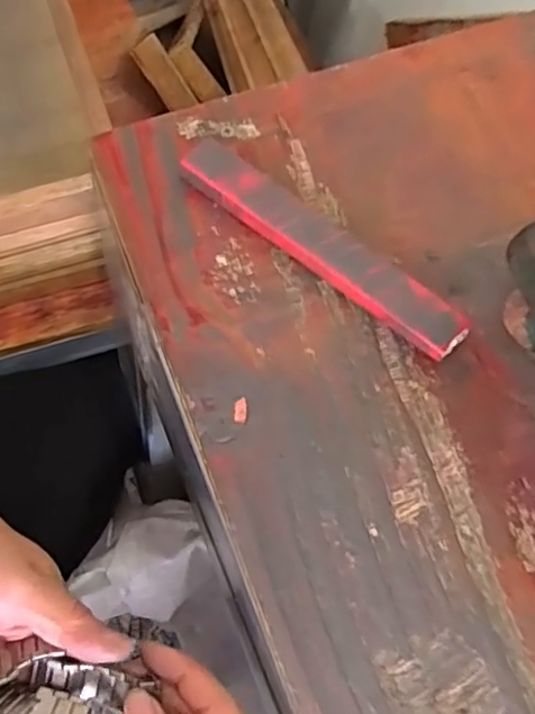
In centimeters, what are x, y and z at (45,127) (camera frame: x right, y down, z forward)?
(-17.8, -18.1, 48.2)

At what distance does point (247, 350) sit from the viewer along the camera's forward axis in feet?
0.95

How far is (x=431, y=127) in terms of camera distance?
356mm

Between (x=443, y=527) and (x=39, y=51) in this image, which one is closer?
(x=443, y=527)

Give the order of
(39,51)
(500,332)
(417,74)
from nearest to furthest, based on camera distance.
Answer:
1. (500,332)
2. (417,74)
3. (39,51)

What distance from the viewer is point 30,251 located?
0.48 meters

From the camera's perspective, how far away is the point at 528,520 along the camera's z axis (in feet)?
0.92

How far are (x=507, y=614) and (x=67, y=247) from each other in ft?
1.27

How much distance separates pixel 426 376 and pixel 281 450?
2.89 inches

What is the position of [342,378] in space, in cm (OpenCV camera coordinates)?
(2.9, 1.0, 29.0)

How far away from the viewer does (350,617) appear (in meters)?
0.25

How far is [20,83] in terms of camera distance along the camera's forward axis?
0.50 m

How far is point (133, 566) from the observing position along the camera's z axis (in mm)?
530

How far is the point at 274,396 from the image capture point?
0.924ft

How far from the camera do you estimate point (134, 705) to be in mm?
259

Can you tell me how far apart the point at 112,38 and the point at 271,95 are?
1.273 feet

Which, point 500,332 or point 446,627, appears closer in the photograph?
point 446,627

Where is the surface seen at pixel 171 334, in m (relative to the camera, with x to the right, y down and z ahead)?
(-0.046, -0.010, 0.284)

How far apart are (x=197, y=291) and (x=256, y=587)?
0.435ft

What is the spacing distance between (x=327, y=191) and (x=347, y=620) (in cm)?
19.8

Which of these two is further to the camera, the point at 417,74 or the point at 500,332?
the point at 417,74

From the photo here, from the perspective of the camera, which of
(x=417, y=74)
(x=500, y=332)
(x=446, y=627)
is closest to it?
(x=446, y=627)

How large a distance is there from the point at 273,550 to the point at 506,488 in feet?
0.33
